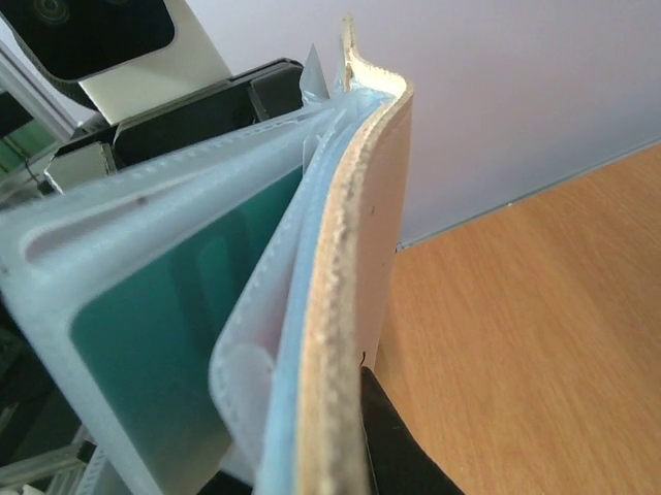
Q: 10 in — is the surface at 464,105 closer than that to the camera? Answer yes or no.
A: No.
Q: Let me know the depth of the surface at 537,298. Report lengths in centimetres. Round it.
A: I'd say 49 cm.
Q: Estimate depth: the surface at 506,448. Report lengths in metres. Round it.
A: Roughly 0.39 m.
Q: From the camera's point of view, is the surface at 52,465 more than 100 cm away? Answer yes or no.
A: No.
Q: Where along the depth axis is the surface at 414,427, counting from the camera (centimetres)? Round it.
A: Its depth is about 45 cm.
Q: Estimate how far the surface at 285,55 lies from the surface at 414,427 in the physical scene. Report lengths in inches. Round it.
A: Somewhere around 20 in.
